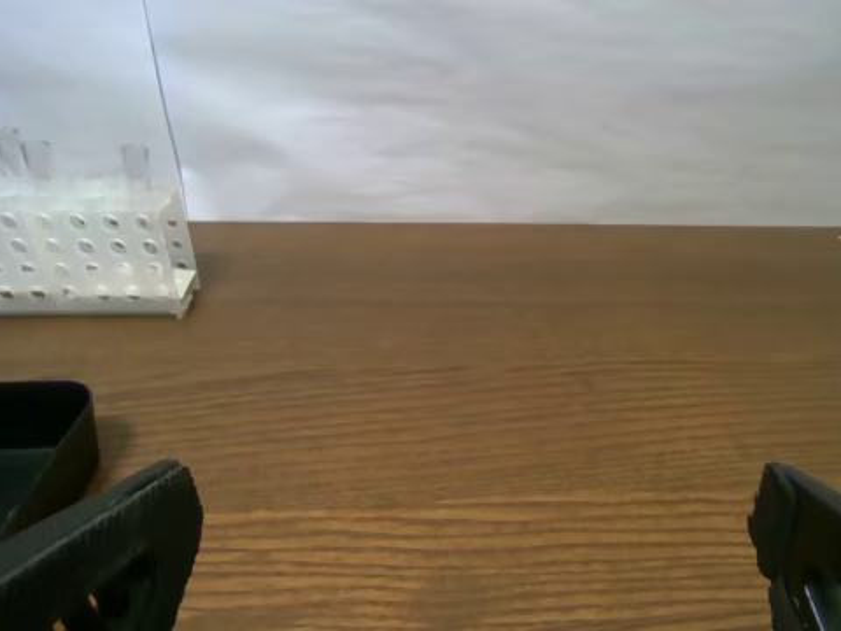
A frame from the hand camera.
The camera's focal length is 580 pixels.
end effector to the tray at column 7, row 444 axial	171 mm.
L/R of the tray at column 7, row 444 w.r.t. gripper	Left.
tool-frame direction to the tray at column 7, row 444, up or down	Down.
